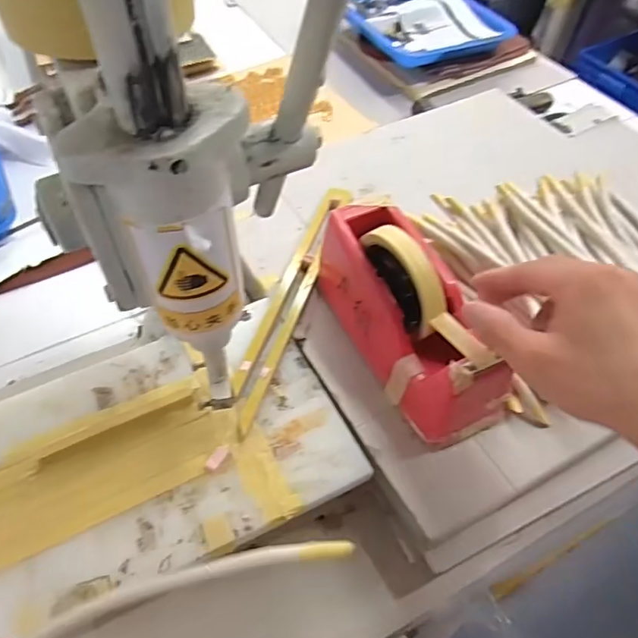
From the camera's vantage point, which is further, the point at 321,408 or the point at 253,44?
the point at 253,44

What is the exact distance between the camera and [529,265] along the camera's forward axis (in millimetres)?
321

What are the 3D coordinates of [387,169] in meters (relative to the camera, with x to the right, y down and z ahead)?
(0.081, -0.181, 0.643)

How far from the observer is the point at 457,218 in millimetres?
517

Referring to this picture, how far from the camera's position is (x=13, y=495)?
0.39 m

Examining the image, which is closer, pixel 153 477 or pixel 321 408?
pixel 153 477

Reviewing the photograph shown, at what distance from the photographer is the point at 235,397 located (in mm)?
436

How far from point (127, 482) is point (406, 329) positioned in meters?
0.25

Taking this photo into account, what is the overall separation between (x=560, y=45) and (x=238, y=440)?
200.1cm

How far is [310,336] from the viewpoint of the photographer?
487 millimetres

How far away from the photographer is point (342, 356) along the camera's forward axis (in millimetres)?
477

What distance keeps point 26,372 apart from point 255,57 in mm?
646

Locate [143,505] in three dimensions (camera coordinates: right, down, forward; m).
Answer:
(-0.136, 0.144, 0.389)

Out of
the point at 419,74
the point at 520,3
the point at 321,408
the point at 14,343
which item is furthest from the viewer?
the point at 520,3

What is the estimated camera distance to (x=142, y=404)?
436mm

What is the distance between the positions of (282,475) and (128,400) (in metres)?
0.15

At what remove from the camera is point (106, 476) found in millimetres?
400

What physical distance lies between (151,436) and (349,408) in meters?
0.17

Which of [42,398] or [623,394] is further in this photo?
[42,398]

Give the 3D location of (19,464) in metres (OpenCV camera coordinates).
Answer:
(-0.242, 0.118, 0.401)

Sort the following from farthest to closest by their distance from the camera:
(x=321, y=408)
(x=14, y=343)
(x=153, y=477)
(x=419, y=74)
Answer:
(x=419, y=74) → (x=14, y=343) → (x=321, y=408) → (x=153, y=477)

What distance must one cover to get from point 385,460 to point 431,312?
0.402 ft

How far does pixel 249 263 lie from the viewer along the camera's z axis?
0.54m
